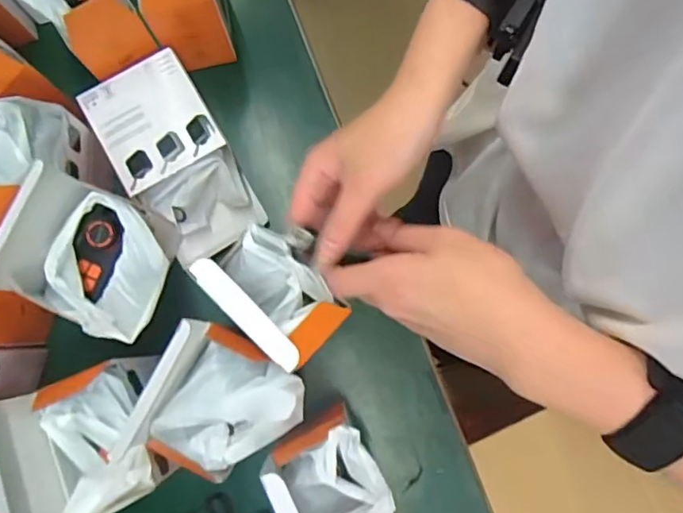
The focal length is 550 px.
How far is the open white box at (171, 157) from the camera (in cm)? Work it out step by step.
Endpoints: (123, 70), (222, 251)
Physical span ≈ 19.6 cm
Apparent span = √((222 - 123)² + (251 - 70)²) = 206 px
Distance from the camera = focal length · physical span / apparent span = 550 · 19.6 / 206 = 52.3 cm
